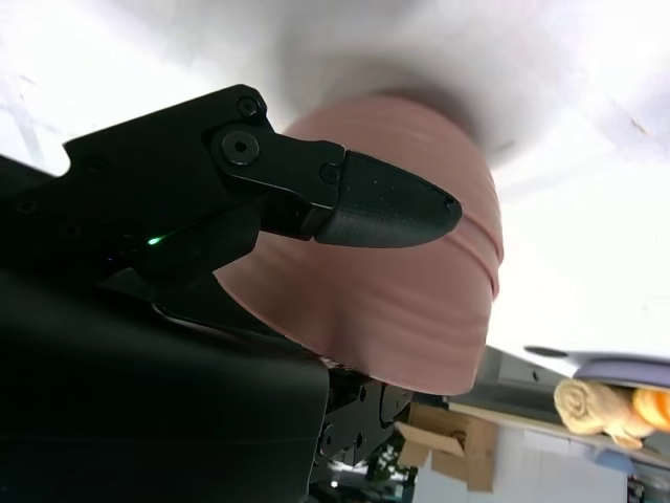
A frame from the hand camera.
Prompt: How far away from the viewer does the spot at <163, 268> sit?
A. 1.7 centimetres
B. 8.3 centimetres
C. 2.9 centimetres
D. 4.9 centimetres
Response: B.

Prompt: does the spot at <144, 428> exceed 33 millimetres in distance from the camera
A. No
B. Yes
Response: B.

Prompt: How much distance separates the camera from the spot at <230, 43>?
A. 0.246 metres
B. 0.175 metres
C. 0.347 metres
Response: B.

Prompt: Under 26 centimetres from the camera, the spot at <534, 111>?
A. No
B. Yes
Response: B.

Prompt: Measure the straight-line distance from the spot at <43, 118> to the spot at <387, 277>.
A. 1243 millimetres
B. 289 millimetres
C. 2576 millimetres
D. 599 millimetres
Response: B.

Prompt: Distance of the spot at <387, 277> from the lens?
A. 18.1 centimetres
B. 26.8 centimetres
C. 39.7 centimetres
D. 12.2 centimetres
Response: D.

